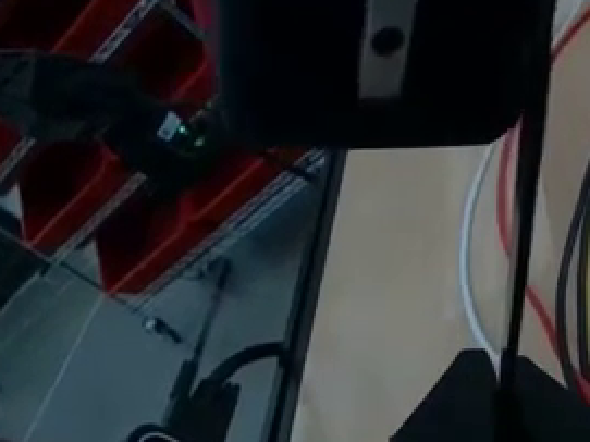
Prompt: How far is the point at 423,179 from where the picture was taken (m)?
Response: Close to 0.297 metres.

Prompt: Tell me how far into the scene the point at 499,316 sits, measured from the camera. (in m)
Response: Maybe 0.207 metres.

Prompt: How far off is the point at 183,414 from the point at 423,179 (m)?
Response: The distance is about 0.133 metres.

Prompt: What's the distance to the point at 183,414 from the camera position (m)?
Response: Looks like 0.254 metres.

